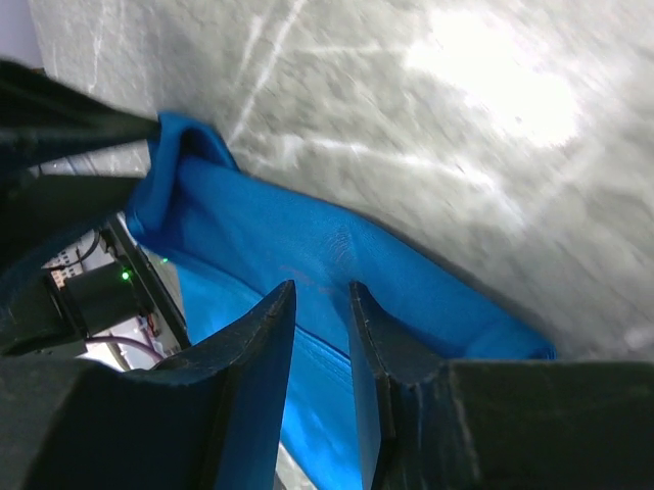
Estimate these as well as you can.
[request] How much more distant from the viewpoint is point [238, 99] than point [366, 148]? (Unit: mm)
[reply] How much farther point [238, 99] is than point [366, 148] from the camera: 44 mm.
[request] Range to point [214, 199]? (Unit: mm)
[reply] Relative to the camera, point [214, 199] sits at a depth of 199 mm.
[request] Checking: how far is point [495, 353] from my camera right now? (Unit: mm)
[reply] By my estimate, point [495, 353] is 104 mm from the camera.
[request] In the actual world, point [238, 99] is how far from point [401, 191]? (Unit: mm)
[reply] The segment joining point [238, 99] and point [401, 191] has a length of 90 mm.
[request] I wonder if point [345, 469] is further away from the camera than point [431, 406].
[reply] yes
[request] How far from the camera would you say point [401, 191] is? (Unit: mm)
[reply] The image puts point [401, 191] at a depth of 121 mm.
